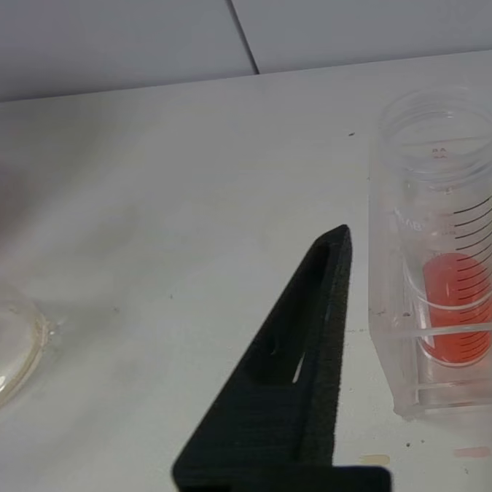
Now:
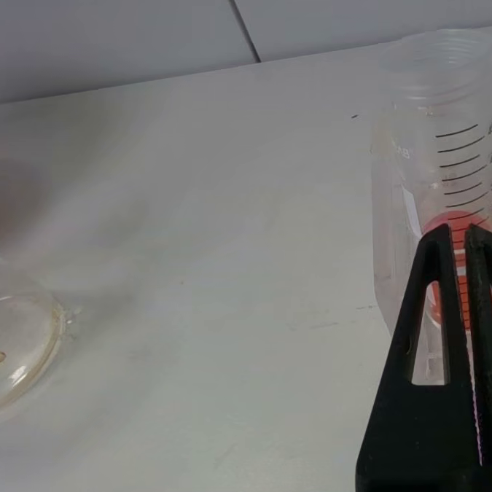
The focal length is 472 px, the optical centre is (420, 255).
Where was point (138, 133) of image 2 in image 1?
[133, 140]
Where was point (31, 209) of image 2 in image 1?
[18, 214]
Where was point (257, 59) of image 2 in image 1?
[256, 70]
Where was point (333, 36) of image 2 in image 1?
[334, 51]
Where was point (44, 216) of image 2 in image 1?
[32, 222]
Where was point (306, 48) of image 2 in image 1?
[306, 62]
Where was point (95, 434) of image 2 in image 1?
[72, 453]
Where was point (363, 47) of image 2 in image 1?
[364, 63]
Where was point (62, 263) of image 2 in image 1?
[47, 272]
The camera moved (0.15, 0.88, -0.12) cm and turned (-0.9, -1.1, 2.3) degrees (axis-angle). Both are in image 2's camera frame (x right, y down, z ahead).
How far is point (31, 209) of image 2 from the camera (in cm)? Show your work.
Same point in image 1: (18, 214)
Lens distortion: too large to triangulate
Depth by eye ≈ 28.8 cm
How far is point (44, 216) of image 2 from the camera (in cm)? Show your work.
Same point in image 1: (32, 222)
Lens distortion: too large to triangulate
Depth by eye ≈ 28.3 cm
